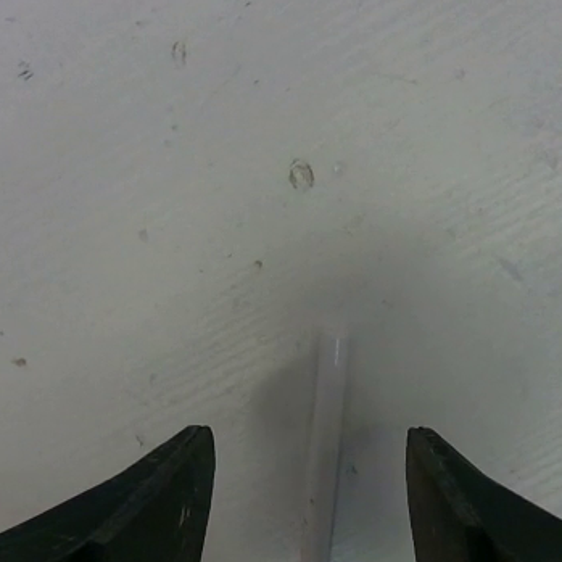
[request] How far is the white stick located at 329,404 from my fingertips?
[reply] 2.8 cm
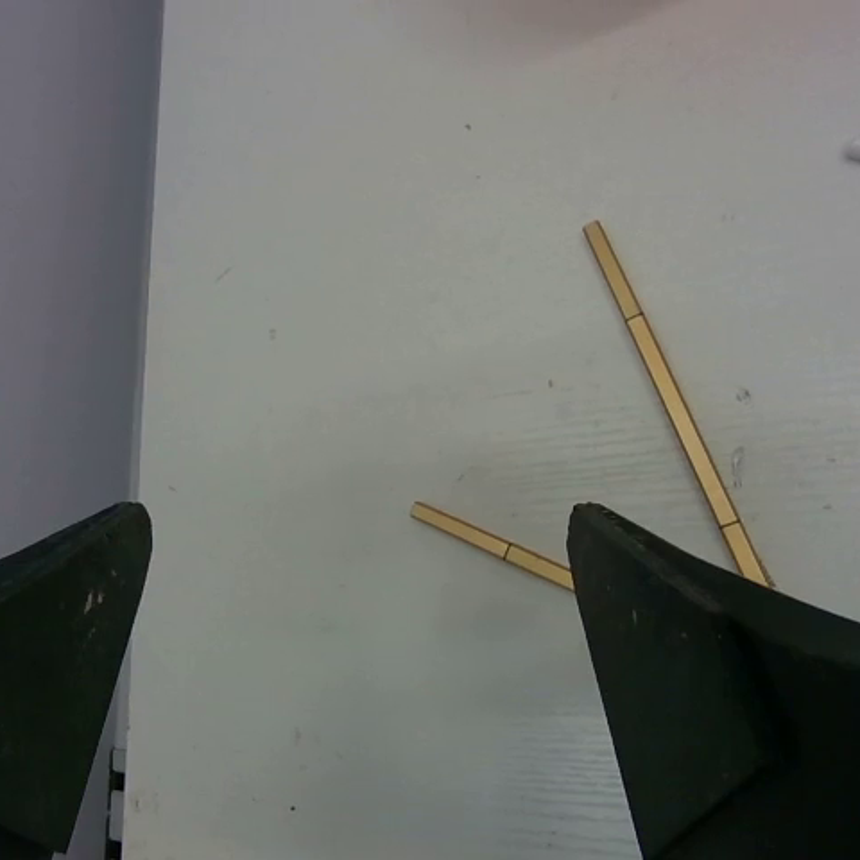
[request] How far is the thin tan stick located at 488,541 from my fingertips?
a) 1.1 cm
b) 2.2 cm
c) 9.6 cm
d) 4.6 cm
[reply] c
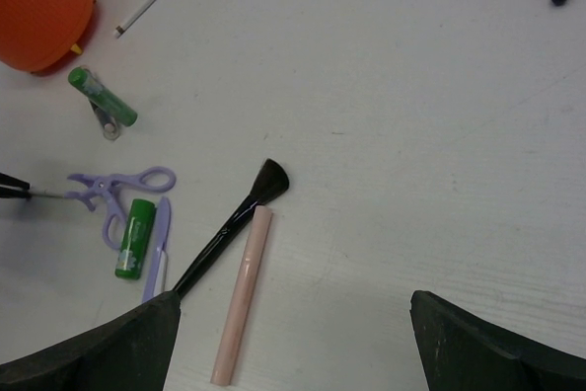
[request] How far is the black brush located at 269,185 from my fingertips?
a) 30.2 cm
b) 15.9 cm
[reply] b
